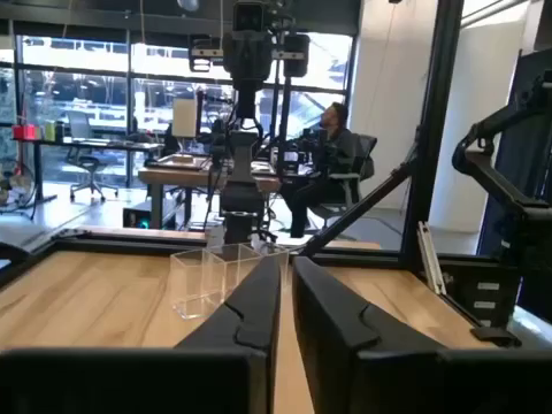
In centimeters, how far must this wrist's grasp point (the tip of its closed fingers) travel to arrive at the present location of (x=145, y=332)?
43.0

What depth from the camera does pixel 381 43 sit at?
4412mm

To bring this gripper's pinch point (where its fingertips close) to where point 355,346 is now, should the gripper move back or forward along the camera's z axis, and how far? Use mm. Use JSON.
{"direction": "back", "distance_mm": 49}

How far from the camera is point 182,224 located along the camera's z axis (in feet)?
9.503

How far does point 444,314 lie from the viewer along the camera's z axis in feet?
2.011

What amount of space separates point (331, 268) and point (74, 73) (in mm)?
4294

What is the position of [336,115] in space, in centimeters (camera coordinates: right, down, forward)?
(44.9, -68.9, 284.9)

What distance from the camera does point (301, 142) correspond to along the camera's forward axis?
2898 millimetres

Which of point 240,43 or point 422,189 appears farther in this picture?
point 422,189

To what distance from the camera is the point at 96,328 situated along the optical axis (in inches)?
18.56

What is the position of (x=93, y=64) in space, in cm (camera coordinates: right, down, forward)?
(-202.1, -157.3, 399.9)

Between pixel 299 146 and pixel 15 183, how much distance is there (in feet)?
9.873

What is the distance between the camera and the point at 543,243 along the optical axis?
31.94 inches

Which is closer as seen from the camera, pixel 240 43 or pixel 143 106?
pixel 240 43

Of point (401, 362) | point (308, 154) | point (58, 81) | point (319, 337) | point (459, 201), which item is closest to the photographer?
point (401, 362)

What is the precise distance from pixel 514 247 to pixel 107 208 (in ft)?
12.728

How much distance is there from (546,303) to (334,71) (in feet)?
10.481

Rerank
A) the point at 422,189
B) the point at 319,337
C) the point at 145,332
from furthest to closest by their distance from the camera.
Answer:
the point at 422,189 > the point at 145,332 > the point at 319,337

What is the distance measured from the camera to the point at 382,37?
14.451ft

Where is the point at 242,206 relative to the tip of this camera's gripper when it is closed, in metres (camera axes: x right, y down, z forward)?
(-0.071, -0.021, 0.616)

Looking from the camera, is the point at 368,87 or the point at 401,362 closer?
the point at 401,362

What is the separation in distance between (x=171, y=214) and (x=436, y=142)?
7.205 feet

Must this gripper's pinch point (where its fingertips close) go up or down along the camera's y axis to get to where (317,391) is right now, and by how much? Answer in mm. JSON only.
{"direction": "down", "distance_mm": 20}

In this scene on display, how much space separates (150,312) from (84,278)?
167 mm

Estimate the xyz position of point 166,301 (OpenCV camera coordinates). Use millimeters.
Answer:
(-170, 146, 562)

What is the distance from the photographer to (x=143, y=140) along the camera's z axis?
4010 mm

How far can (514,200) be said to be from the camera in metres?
0.805
